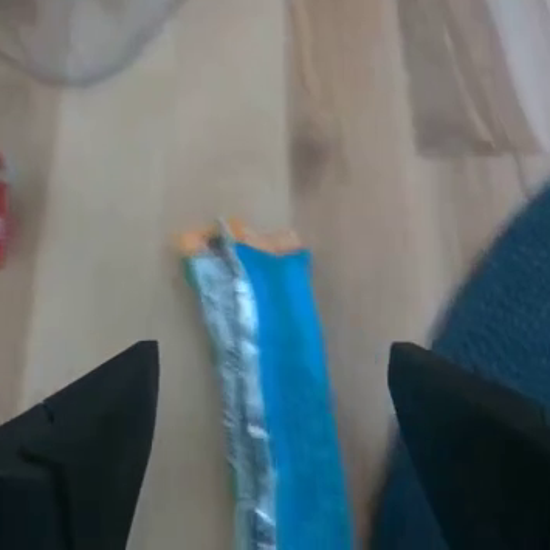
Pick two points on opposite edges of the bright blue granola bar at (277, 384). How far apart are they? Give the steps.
Physical size ~ 3.0 cm
Edges: (221, 396), (327, 375)
Size in pixels = sqrt((327 - 221)**2 + (396 - 375)**2) = 108 px
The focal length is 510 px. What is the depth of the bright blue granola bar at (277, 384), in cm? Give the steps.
Depth = focal length * physical size / size in pixels = 510 * 3.0 / 108 = 14.2 cm
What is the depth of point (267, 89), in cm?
19.2
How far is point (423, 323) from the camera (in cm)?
15.6
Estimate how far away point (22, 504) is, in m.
0.050
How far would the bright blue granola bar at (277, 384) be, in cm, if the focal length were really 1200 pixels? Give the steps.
Depth = focal length * physical size / size in pixels = 1200 * 3.0 / 108 = 33.3 cm
